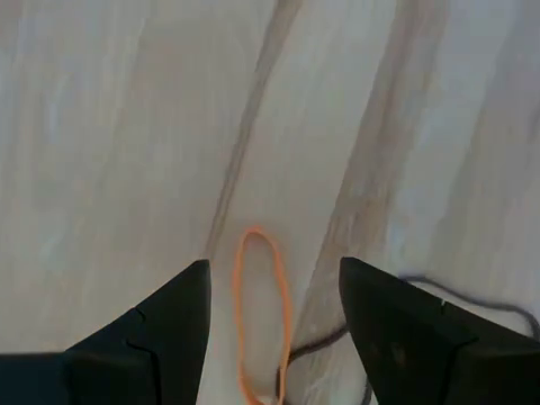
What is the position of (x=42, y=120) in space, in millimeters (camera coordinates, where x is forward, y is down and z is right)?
(141, -33, -93)

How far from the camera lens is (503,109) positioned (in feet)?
0.550

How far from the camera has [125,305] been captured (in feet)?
0.506

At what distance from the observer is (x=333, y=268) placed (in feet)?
0.543

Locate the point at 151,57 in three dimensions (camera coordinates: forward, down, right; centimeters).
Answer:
(14.4, -5.9, -4.8)

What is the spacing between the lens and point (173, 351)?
0.065 meters

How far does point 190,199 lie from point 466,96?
0.127m

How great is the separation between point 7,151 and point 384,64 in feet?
0.528

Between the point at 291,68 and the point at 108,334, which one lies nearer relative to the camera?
the point at 108,334

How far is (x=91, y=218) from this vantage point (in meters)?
0.148

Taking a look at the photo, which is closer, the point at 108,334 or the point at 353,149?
the point at 108,334

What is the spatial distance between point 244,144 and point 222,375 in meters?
0.105

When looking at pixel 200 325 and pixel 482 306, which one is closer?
pixel 200 325

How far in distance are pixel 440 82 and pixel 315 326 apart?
0.394 ft

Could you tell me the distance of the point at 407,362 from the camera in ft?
0.242

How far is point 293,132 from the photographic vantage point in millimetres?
156

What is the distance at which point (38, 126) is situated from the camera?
5.54 inches
